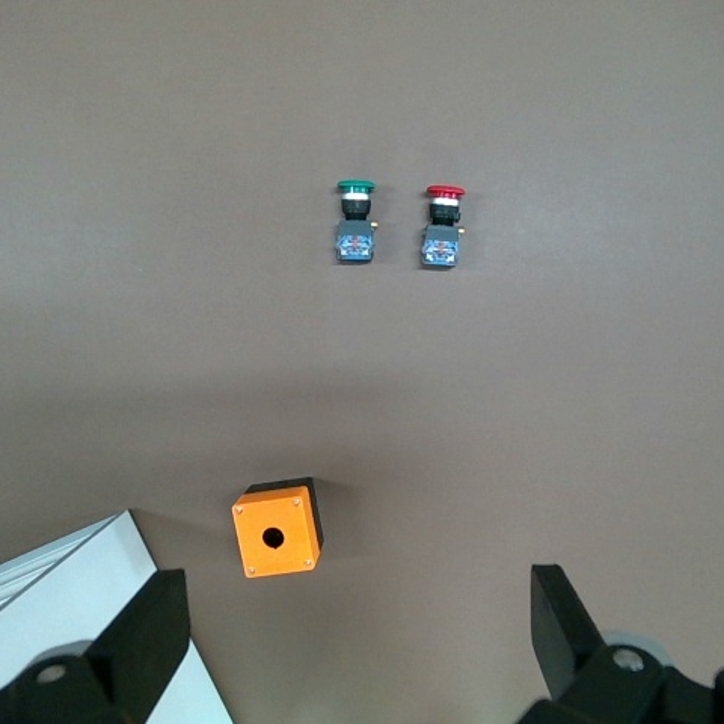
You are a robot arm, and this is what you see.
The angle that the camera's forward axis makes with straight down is 9 deg.
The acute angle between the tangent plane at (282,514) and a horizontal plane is 1 deg.
